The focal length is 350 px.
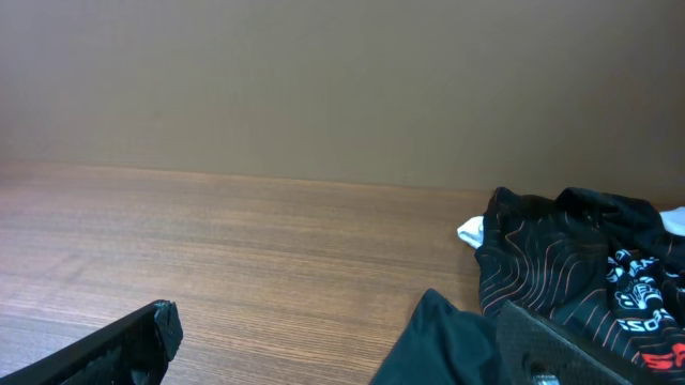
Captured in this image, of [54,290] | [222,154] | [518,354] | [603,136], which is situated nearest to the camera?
[518,354]

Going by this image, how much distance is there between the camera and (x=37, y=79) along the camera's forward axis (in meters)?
0.654

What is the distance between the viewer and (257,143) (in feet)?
2.085

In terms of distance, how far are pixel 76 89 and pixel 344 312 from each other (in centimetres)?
66.2

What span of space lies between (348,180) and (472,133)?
22.6 cm

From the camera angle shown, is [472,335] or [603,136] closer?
[472,335]

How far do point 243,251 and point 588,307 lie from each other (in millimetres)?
373

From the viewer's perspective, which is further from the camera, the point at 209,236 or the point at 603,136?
the point at 603,136

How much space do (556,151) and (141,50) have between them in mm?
710

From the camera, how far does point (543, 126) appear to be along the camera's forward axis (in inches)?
21.18

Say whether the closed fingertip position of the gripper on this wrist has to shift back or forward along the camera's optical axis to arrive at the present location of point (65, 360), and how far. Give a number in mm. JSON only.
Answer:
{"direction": "back", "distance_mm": 35}

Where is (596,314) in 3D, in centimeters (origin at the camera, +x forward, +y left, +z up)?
(29.5, -22.1, -10.6)

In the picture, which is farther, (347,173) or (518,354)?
(347,173)

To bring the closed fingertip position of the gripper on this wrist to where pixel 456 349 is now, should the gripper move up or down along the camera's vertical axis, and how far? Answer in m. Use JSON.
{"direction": "down", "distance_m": 0.104}

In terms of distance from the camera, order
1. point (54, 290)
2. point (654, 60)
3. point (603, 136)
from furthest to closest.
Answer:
1. point (603, 136)
2. point (654, 60)
3. point (54, 290)

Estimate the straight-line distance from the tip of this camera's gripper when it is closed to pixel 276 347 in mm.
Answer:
251

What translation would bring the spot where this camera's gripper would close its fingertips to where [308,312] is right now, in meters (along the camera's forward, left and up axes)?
(0.258, 0.031, -0.089)

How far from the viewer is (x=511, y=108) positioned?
53.3 centimetres

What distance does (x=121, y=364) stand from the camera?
7.3 cm

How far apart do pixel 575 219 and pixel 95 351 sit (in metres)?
0.554

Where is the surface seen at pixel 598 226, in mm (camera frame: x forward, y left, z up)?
(470, -355, -48)

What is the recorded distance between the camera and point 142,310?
8.2 cm

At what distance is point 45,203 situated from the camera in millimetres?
567

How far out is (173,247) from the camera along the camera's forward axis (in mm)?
455

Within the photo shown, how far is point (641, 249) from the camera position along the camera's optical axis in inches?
16.35

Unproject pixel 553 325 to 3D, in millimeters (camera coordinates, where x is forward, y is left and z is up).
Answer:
(76, -47, -30)

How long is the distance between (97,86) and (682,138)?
972 millimetres
